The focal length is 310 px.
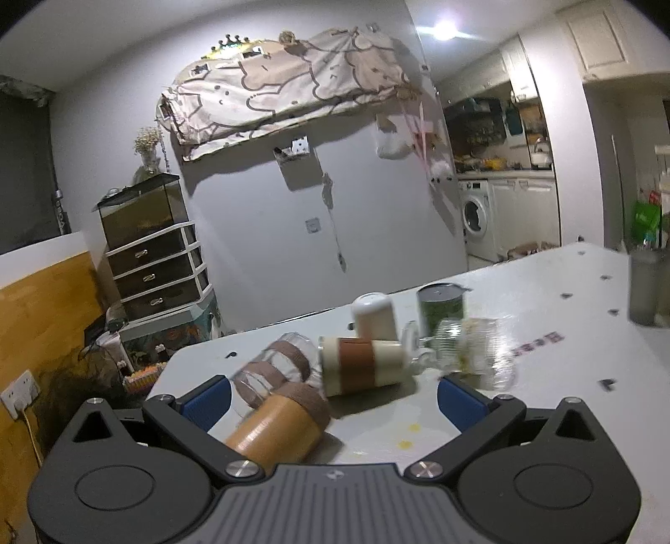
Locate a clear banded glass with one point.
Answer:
(272,368)

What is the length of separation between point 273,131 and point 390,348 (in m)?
1.011

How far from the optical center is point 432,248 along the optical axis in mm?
1315

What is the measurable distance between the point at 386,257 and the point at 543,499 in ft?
4.245

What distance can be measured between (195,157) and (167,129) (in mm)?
202

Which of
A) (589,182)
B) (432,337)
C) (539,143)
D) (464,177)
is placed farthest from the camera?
(464,177)

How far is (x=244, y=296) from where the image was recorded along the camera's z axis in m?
1.270

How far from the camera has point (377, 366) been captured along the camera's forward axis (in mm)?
377

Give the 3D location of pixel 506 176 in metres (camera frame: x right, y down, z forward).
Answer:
(1.449, -1.084, 2.185)

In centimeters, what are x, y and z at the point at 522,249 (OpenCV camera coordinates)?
(156.5, -46.5, 223.2)

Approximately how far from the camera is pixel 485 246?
2.809 m

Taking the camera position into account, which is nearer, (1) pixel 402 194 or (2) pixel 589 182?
(1) pixel 402 194

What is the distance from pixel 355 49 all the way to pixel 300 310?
3.777 feet

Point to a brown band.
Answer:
[305,399]

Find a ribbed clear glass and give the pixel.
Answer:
(473, 355)

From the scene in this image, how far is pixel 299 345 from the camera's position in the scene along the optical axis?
431 millimetres

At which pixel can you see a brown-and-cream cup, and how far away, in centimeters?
[362,365], 37.6 centimeters

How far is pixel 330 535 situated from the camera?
44 millimetres

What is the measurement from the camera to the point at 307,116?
1.037 metres

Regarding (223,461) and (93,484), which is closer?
(93,484)

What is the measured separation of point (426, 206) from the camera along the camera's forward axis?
1251mm
